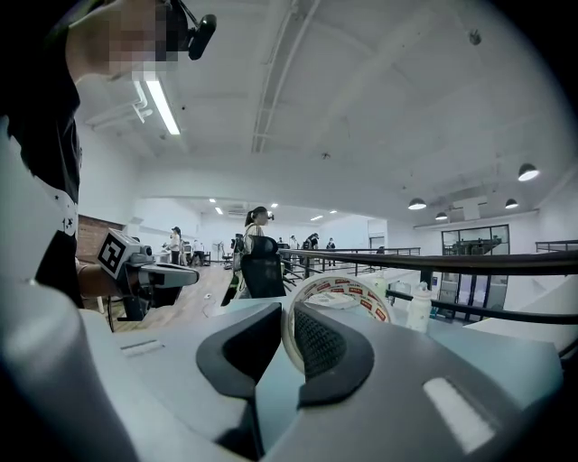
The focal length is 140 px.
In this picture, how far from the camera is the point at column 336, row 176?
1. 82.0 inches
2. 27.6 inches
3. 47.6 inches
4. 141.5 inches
4
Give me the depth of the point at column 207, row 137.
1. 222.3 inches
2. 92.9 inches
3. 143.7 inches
2
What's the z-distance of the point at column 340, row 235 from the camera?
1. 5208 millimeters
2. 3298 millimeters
1
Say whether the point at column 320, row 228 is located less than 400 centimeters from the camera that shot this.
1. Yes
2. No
2
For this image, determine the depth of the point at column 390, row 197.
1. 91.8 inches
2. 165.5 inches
2
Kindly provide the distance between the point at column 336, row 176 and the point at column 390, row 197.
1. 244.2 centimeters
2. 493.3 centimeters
1
